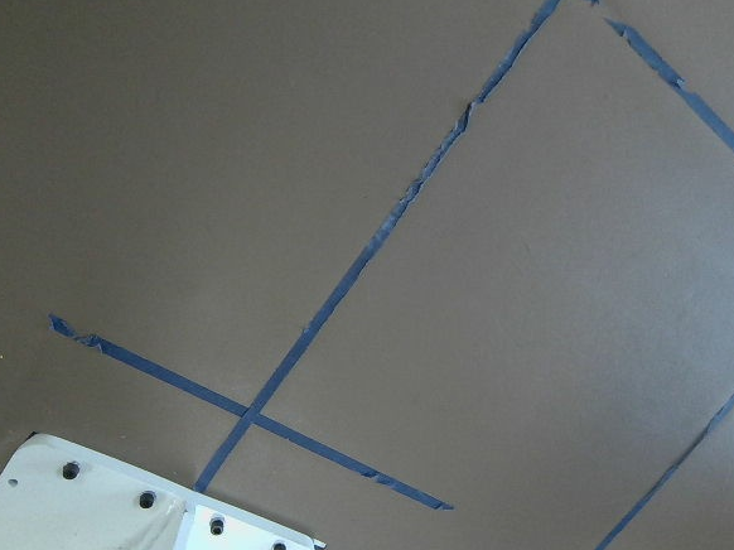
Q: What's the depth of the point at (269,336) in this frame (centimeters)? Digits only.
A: 43.8
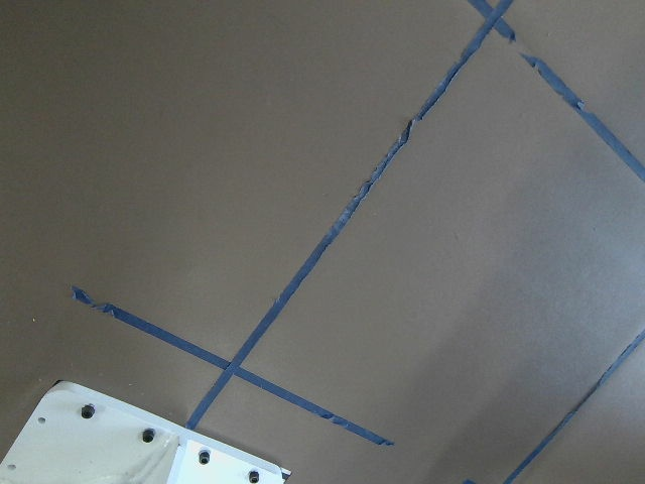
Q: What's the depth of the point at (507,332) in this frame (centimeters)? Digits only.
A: 50.8
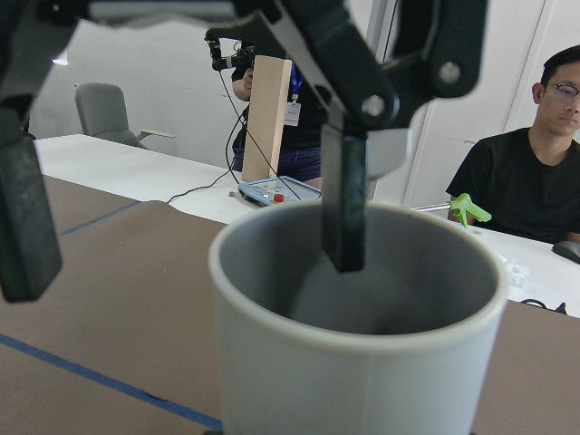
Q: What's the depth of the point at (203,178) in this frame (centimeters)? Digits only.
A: 132.3
